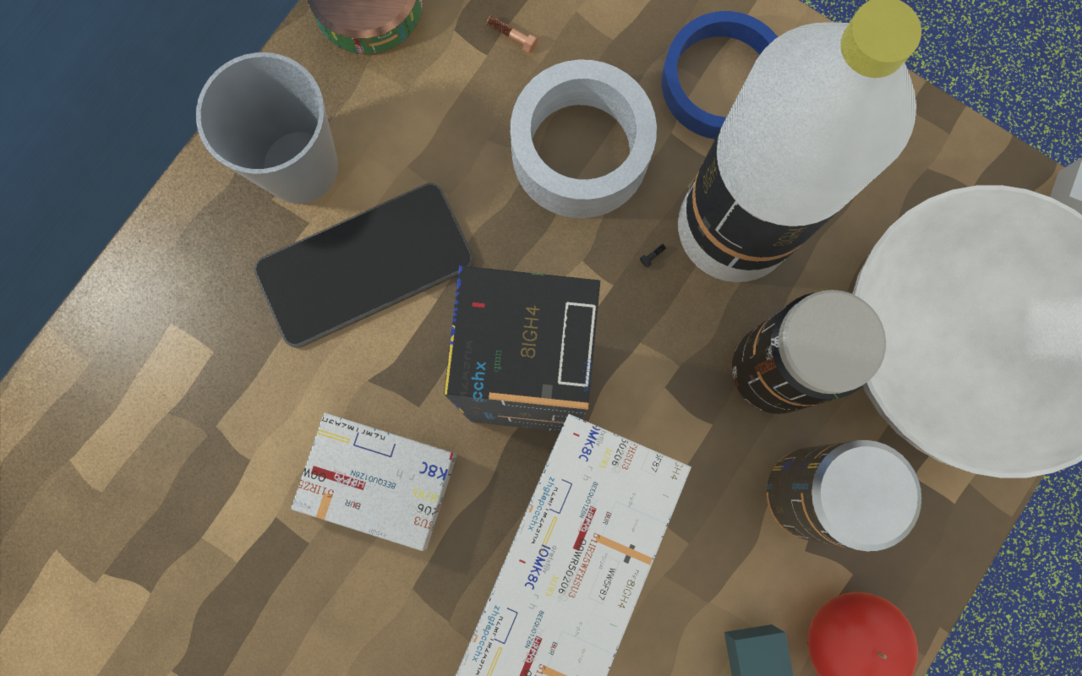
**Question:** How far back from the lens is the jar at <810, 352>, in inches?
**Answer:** 22.0 inches.

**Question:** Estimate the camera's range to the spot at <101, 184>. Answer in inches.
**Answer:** 36.9 inches.

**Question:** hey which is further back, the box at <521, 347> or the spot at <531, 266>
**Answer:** The spot at <531, 266>.

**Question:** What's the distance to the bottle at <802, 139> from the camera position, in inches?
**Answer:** 18.3 inches.

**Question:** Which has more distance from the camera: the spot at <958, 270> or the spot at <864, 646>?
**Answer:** The spot at <958, 270>.

